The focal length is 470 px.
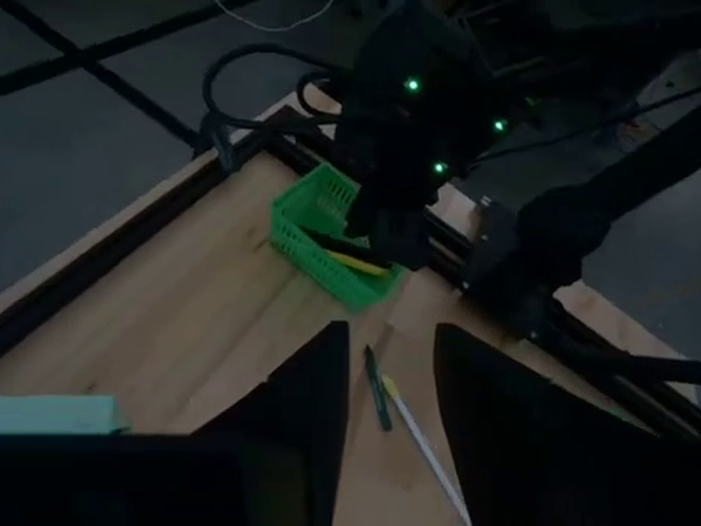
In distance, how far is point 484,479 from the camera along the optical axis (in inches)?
3.06

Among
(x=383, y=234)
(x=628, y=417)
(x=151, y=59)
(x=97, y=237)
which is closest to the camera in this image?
(x=383, y=234)

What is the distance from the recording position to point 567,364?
61.6cm

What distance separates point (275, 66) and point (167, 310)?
2.039 m

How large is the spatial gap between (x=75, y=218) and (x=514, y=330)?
1292 millimetres

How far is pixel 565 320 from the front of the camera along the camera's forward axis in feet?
2.091

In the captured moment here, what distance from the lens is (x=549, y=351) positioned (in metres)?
0.614

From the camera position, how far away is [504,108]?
34.3cm

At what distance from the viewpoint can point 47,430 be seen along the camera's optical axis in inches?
11.84

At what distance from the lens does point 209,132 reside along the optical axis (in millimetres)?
549

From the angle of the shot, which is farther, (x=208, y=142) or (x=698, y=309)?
(x=698, y=309)

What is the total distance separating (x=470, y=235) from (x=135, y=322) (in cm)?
46.3

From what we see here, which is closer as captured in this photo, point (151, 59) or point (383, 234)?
point (383, 234)

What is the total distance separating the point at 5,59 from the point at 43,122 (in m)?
0.306

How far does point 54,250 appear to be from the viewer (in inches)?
50.89

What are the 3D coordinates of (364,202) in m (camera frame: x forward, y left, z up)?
(0.428, -0.013, 0.055)

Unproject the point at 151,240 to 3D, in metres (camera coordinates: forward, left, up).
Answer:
(0.466, 0.196, 0.022)

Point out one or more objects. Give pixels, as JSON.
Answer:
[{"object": "corner bin", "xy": [323, 249]}]
